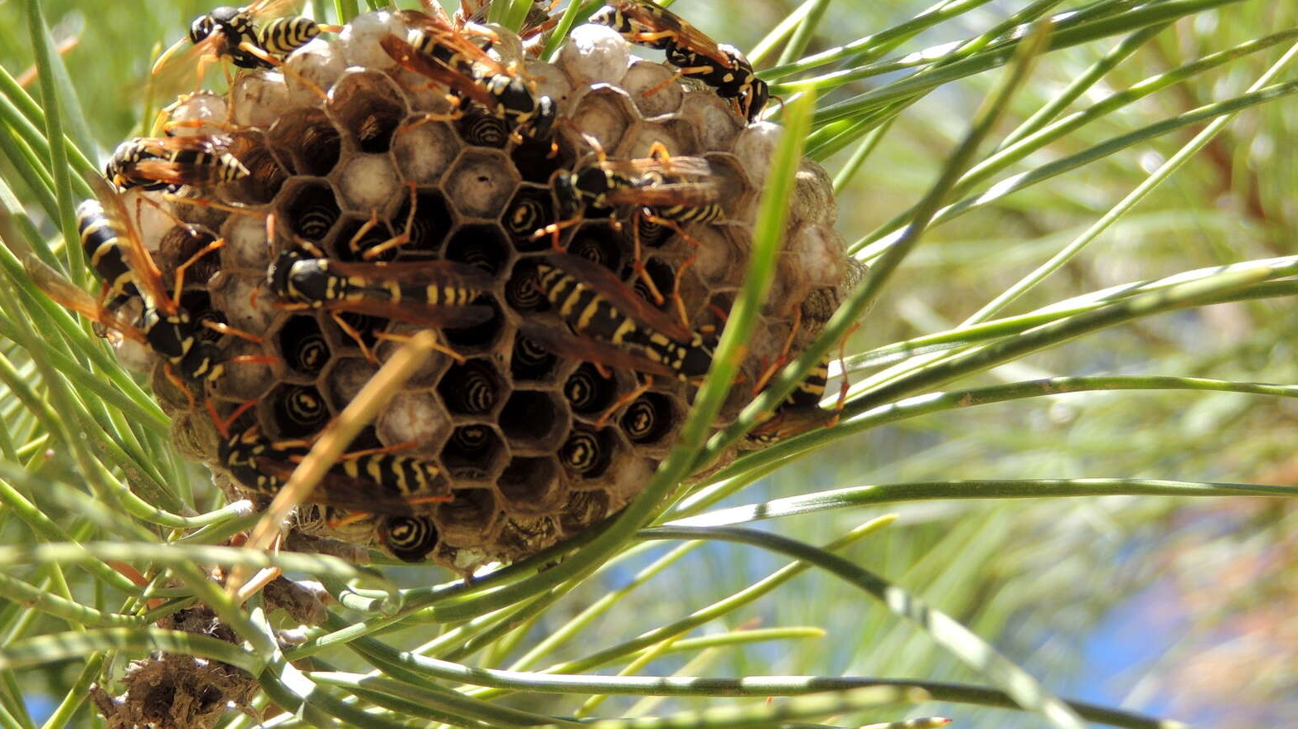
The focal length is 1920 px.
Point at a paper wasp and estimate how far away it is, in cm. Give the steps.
Location: (142, 288)
Edges: (77, 208), (218, 376)
Span in the image = √((218 - 77)² + (376 - 208)²) = 219 px
Physical span ≈ 1.8 cm
Depth = focal length · physical span / span in the image = 1920 · 1.8 / 219 = 15.8 cm
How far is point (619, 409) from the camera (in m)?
0.151
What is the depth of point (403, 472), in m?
0.146
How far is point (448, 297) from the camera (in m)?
0.146
